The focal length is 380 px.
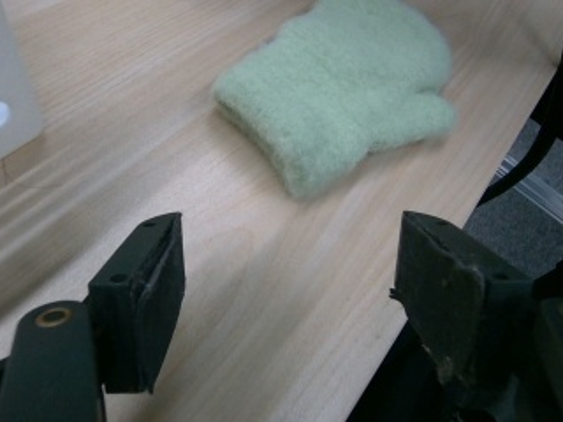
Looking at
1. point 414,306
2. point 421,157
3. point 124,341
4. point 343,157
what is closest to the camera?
point 124,341

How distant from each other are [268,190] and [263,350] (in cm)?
5.8

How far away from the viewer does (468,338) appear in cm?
7.2

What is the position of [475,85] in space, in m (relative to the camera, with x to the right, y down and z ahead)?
(0.102, -0.066, 0.206)

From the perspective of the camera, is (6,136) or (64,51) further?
(64,51)

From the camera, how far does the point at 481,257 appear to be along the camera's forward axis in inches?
3.01

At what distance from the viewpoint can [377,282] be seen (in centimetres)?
14.1

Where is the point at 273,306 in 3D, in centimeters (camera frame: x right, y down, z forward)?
(-0.3, 3.2, 12.7)

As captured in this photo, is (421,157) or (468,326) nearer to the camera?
(468,326)

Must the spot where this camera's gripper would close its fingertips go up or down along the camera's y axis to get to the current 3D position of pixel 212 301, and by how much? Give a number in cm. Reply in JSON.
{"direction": "down", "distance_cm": 2.2}

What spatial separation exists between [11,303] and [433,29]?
0.671ft

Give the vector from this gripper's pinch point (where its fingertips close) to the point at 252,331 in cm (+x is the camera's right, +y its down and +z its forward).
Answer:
(-1.3, 3.1, 0.8)

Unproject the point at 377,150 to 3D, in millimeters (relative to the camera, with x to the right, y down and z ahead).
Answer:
(38, -24, 153)

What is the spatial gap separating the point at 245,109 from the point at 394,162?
70 millimetres

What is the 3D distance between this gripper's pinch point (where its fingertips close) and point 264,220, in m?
0.028

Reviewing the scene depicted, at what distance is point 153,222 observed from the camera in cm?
8.9

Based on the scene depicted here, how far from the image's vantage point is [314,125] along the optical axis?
14.0 cm

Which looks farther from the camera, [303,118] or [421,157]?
[421,157]

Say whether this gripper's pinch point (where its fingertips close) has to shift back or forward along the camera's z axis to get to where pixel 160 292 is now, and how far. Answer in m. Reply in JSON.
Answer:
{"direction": "back", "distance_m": 0.036}

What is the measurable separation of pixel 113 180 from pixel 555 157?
1.487m

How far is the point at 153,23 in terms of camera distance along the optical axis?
16.6 cm

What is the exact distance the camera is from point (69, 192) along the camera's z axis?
12.4 cm

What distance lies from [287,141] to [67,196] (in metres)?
0.077

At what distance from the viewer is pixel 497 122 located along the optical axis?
0.198 meters

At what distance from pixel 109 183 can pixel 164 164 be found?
2.0cm

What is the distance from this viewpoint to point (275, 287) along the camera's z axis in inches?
5.11

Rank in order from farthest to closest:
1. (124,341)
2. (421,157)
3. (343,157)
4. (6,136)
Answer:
(421,157), (343,157), (6,136), (124,341)
